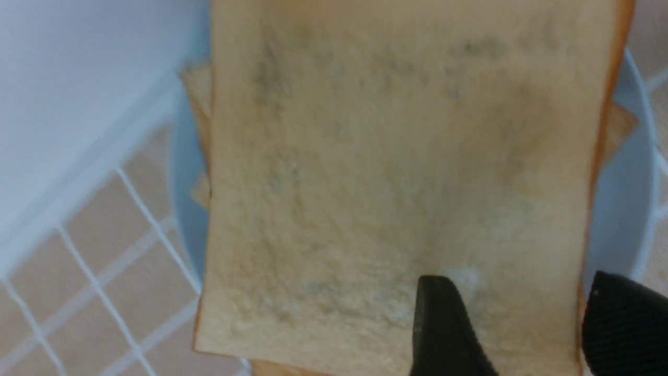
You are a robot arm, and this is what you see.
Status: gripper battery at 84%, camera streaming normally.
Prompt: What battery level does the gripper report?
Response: The gripper reports a battery level of 84%.

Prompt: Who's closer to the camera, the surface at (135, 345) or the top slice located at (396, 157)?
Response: Going with the top slice located at (396, 157).

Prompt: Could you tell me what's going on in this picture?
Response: A big, flat, squarish slice that looks like bread or toast fills most of the view, with more brown pieces peeking out beneath it. Behind it is a pale round plate on a tan surface crossed by light lines. Two dark gripper fingers reach in from the bottom right.

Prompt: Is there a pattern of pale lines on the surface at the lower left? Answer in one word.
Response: Yes

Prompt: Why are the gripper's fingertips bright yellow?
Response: The gripper's fingertips are actually black, not bright yellow.

